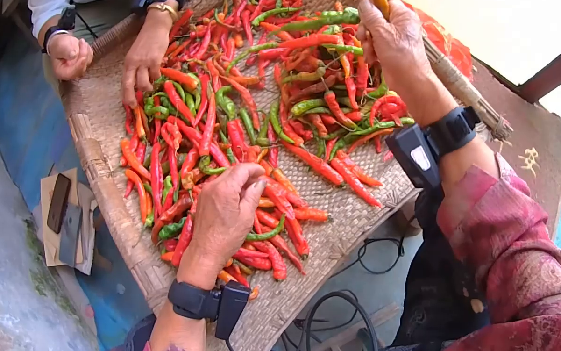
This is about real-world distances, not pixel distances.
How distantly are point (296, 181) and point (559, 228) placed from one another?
1057 millimetres

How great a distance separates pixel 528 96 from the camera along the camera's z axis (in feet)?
2.66

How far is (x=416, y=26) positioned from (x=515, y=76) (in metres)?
0.97

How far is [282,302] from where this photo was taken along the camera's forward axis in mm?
371

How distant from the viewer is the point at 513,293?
0.18 meters

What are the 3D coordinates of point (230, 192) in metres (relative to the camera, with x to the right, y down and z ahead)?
(-0.055, 0.018, 0.310)

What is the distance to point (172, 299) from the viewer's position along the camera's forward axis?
27.2 centimetres

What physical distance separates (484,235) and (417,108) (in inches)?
5.95

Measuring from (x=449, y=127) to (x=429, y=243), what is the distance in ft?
0.62

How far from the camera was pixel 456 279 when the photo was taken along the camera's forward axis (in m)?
0.31

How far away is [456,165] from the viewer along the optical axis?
0.25 m

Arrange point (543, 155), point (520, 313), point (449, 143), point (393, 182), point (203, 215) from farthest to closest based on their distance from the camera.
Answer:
point (543, 155), point (393, 182), point (203, 215), point (449, 143), point (520, 313)

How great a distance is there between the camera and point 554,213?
2.313 feet

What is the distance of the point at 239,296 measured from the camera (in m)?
0.30

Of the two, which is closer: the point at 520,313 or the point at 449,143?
the point at 520,313

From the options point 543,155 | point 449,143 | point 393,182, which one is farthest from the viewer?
point 543,155

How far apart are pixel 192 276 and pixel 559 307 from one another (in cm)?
34.1

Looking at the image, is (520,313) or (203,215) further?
(203,215)

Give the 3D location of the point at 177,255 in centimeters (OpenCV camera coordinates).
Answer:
(-13.6, 9.9, 34.2)

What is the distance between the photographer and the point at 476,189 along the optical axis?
23.7 centimetres

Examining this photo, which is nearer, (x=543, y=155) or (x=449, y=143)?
(x=449, y=143)

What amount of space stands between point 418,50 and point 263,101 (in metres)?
0.30

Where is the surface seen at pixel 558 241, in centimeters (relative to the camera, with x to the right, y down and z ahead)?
(102.5, 26.4, 67.8)
